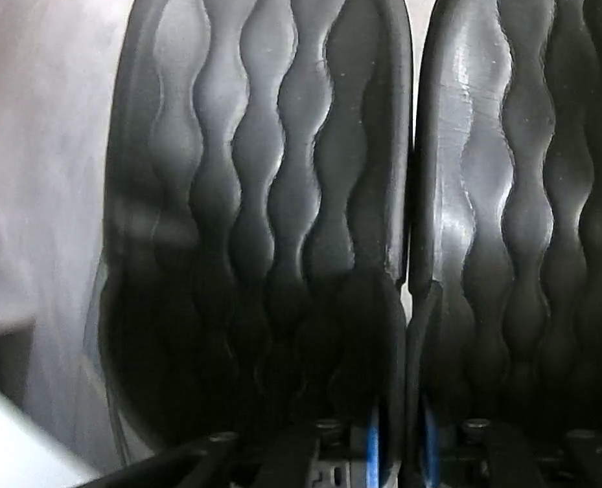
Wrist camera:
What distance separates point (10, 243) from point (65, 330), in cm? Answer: 19.5
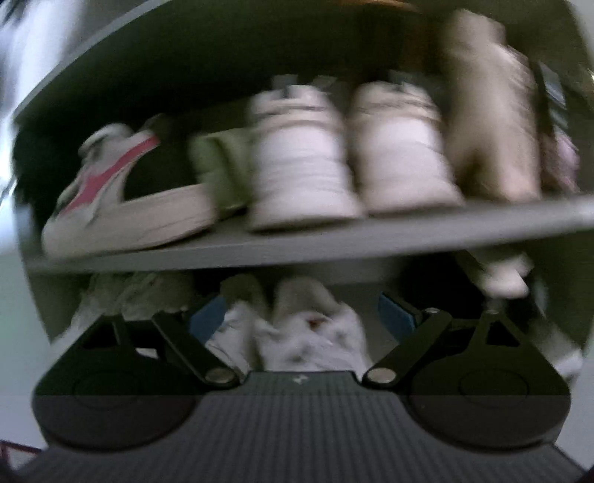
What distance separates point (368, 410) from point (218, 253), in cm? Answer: 19.9
